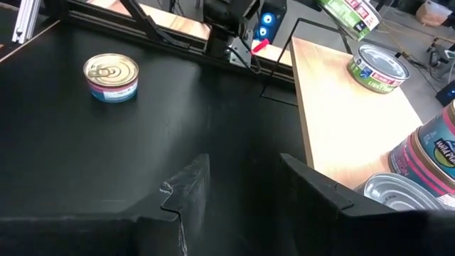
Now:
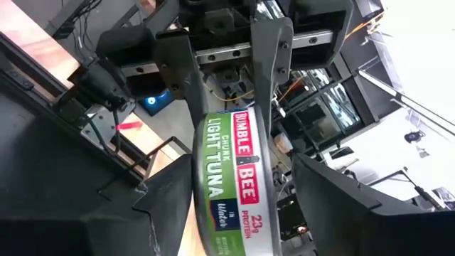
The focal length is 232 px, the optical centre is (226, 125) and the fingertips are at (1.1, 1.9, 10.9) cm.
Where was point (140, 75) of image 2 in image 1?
out of view
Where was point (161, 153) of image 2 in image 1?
[295, 39]
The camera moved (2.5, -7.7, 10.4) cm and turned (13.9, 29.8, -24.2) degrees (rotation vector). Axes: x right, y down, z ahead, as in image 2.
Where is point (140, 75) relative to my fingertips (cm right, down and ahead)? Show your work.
In image 1: out of view, so can't triangulate
Depth ≈ 19.8 cm
Right of the camera = (x - centre x) * depth / focal length = (140 - 226) * 19.8 / 232 = -7.3 cm
Down from the camera = (y - centre y) * depth / focal length = (75 - 125) * 19.8 / 232 = -4.3 cm
Offset = (right, down, depth) - fingertips = (-7.3, -4.3, 19.8) - (1.1, 1.9, 10.9) = (-8.4, -6.2, 8.9) cm
Between the fingers? no
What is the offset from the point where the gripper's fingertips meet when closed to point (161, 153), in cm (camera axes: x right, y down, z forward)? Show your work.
In image 1: (295, 39)
Lens distortion: small
With the camera's turn undone = (295, 39) rotated by (-13.9, -29.8, 24.2) degrees = (190, 108)
Shift in y = 108 - 153 = -45 px
Pixels from centre = 108 - 125 = -17 px
Depth = (focal length * move down - pixels from centre * move ahead) / shift = (232 * (-7.7) - (-17) * 10.4) / (-45) = (-1786.4 - (-176.8)) / (-45) = -1609.6 / (-45) = 35.8 cm
Right of the camera = (x - centre x) * depth / focal length = (161 - 226) * 35.8 / 232 = -10.0 cm
Down from the camera = (y - centre y) * depth / focal length = (153 - 125) * 35.8 / 232 = 4.3 cm
Offset = (right, down, depth) - fingertips = (-10.0, 4.3, 35.8) - (1.1, 1.9, 10.9) = (-11.1, 2.4, 24.9) cm
Between the fingers? no
